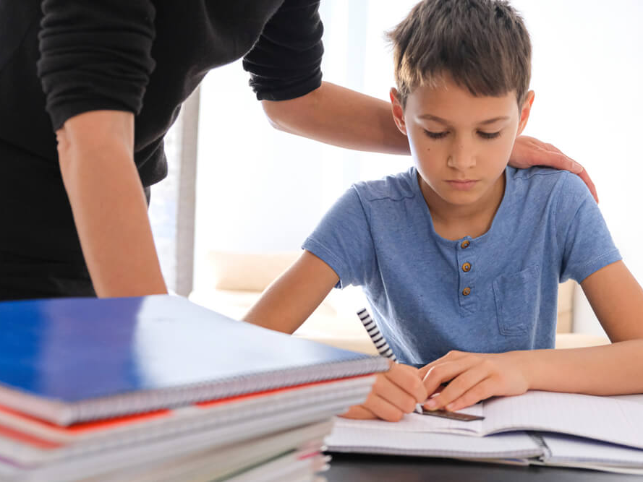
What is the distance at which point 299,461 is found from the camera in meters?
0.33

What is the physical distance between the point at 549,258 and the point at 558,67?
6.86 feet

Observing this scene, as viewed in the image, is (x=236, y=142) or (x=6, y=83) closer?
(x=6, y=83)

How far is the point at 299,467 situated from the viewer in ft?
1.09

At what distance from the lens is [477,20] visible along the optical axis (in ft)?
3.45

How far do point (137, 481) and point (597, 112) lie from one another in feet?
9.03

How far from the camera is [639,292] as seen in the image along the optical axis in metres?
1.00

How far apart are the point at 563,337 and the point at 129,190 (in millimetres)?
2058

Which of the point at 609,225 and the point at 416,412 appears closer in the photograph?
the point at 416,412

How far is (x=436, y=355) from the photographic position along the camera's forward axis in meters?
1.12

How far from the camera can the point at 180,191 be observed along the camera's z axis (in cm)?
516

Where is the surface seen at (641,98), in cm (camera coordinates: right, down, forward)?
(118, -53, 237)

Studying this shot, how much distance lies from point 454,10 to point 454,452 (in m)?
0.80

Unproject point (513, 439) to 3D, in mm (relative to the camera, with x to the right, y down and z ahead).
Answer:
(163, 168, 547)

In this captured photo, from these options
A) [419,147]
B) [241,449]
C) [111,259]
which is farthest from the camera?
[419,147]

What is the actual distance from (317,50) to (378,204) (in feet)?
0.96

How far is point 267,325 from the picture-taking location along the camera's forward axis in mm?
1051

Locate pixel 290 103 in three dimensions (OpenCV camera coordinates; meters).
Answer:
(-0.05, -0.23, 1.10)

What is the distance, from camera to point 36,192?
75 cm

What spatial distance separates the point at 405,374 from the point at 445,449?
0.33 ft

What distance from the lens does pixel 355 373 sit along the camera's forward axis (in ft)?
1.10

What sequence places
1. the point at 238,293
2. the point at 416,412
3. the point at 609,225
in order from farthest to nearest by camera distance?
the point at 238,293, the point at 609,225, the point at 416,412

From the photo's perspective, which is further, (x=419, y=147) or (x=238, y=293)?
(x=238, y=293)
